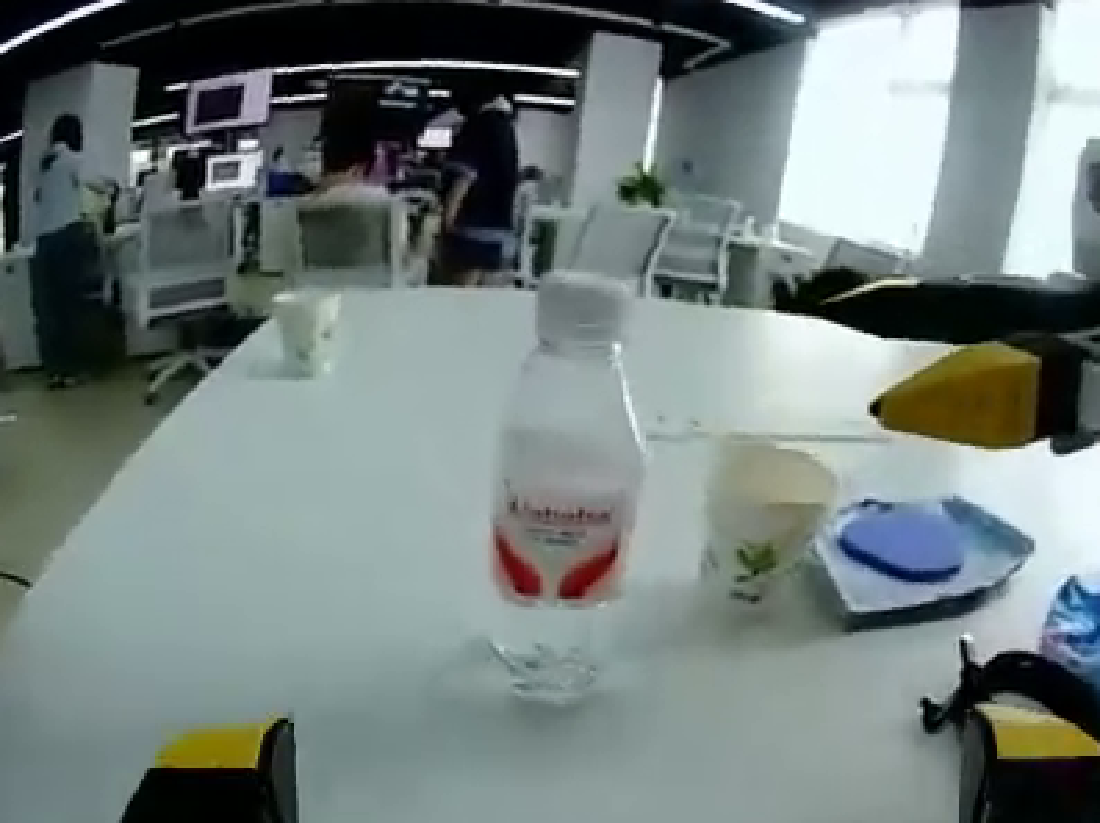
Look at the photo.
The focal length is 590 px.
Operator: Would the small white cup at pixel (x=306, y=325) need a longer hook than the paper cup at pixel (x=763, y=525) to pull it in to the camera? Format: JSON
Robot: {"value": "yes"}
Operator: If you extend the line from the small white cup at pixel (x=306, y=325) through the paper cup at pixel (x=763, y=525) beyond the paper cup at pixel (x=763, y=525), does it keep heading left or right horizontally? Format: JSON
Robot: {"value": "right"}
Operator: Which side of the small white cup at pixel (x=306, y=325), right or left as the camera sees it, would you poke so that it slides farther from the paper cup at pixel (x=763, y=525)? Format: JSON
Robot: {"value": "right"}
Operator: If they were matching objects, which would take up more pixels in this wrist-camera shot, the small white cup at pixel (x=306, y=325) or the paper cup at pixel (x=763, y=525)? Format: JSON
Robot: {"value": "the paper cup"}
Operator: If the photo were flipped upside down, which of the small white cup at pixel (x=306, y=325) or the paper cup at pixel (x=763, y=525) would end up nearer the top edge? Format: JSON
Robot: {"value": "the paper cup"}
Operator: Suppose a camera move to centre the blue tray at pixel (x=921, y=552) is too large. Which side of centre will the blue tray at pixel (x=921, y=552) end up on, left or right? Format: JSON
Robot: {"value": "left"}
